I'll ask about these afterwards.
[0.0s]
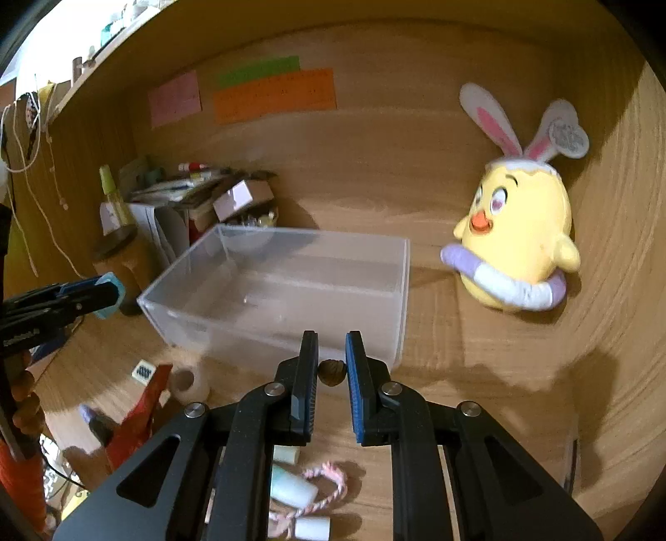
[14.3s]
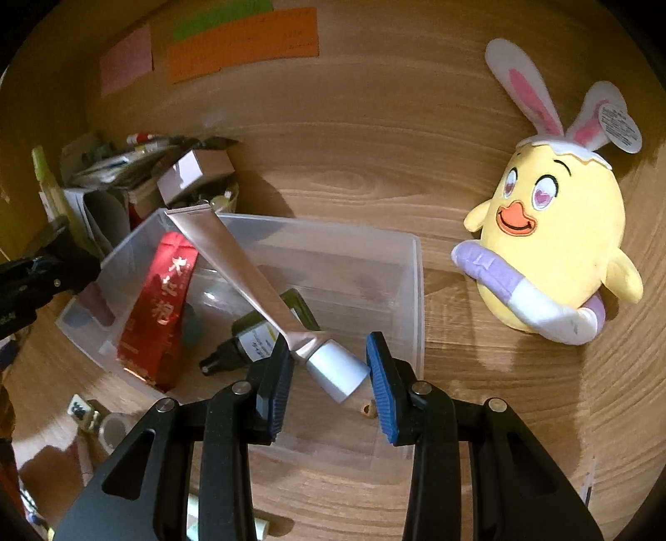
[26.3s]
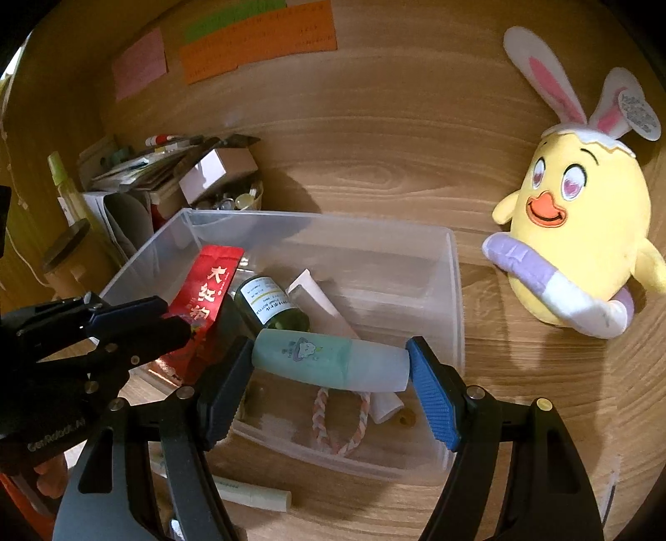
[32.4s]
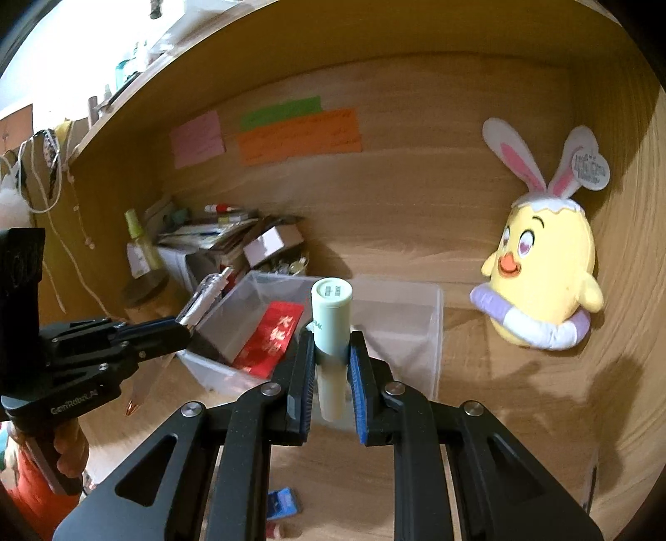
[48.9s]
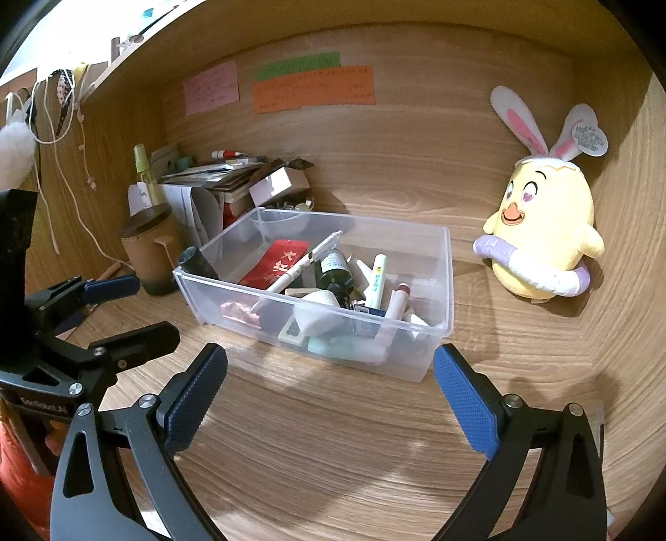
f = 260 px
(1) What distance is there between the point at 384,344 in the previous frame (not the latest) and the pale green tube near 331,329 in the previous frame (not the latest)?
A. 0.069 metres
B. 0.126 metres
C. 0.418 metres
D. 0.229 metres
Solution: D. 0.229 metres
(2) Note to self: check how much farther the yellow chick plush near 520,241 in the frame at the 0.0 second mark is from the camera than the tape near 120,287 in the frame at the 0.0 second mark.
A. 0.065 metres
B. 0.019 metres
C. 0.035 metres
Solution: C. 0.035 metres
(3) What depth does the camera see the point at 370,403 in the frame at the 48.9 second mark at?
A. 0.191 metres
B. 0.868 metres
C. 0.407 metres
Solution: A. 0.191 metres
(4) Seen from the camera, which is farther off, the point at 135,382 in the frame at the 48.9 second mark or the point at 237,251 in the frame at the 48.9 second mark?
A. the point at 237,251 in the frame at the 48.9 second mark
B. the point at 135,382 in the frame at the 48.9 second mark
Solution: A. the point at 237,251 in the frame at the 48.9 second mark
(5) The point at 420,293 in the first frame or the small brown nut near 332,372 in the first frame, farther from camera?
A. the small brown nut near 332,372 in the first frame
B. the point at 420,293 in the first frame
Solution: B. the point at 420,293 in the first frame
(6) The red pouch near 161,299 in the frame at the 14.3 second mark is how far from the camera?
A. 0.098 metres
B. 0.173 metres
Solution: B. 0.173 metres
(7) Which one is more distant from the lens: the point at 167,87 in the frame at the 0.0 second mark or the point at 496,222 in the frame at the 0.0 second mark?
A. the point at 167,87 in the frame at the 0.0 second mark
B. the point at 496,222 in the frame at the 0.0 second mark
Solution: A. the point at 167,87 in the frame at the 0.0 second mark
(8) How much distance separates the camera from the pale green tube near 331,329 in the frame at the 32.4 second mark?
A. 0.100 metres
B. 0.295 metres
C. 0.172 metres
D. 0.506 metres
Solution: A. 0.100 metres
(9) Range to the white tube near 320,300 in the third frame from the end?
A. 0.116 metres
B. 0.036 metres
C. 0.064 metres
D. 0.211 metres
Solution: D. 0.211 metres
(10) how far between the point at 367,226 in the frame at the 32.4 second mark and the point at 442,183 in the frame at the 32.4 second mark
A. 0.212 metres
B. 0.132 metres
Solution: B. 0.132 metres
